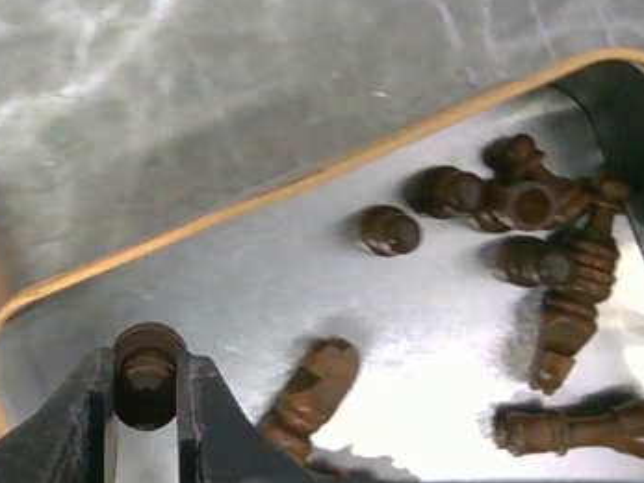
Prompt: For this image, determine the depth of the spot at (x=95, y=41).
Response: Approximately 23.9 cm.

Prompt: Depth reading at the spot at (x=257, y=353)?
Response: Roughly 24.7 cm.

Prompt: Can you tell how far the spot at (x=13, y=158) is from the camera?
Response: Around 23.7 cm.

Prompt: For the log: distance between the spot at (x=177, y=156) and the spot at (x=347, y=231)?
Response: My estimate is 5.7 cm.

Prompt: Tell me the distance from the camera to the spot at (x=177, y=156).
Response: 24.4 cm from the camera.

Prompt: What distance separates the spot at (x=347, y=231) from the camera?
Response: Close to 25.0 cm.

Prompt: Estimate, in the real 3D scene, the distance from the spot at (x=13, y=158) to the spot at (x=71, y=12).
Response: roughly 4.8 cm

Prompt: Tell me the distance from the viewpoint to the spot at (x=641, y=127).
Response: Around 23.4 cm.

